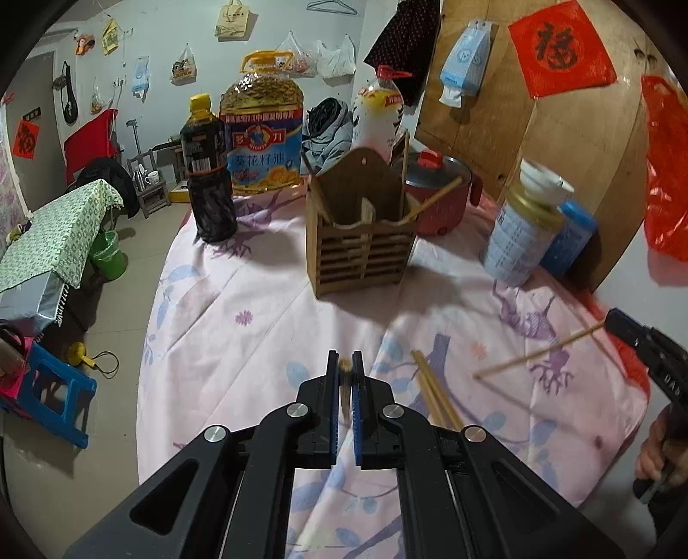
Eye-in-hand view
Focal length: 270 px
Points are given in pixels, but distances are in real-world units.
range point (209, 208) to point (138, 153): 248 centimetres
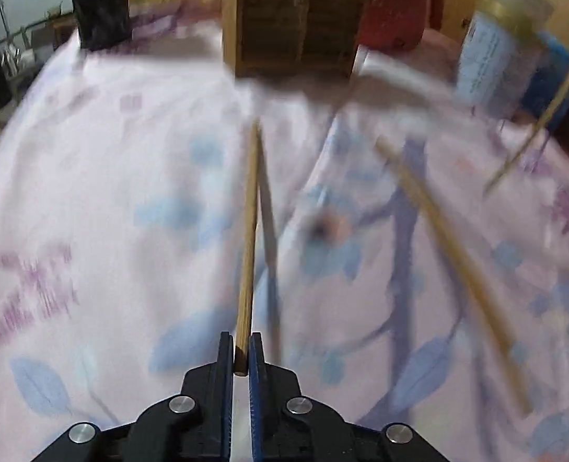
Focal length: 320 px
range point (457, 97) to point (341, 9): 24 centimetres
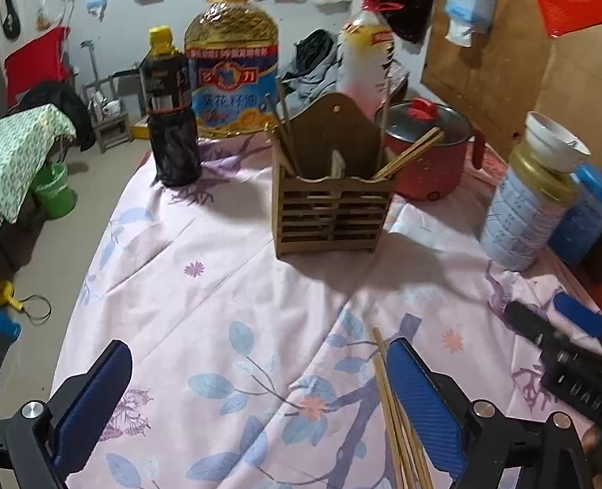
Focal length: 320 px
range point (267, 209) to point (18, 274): 155 centimetres
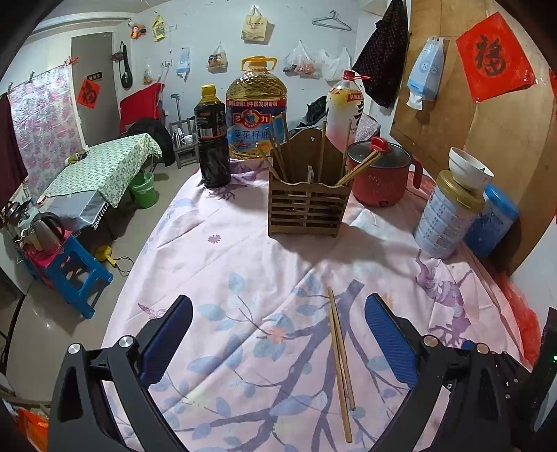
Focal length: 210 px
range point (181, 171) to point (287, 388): 235 centimetres
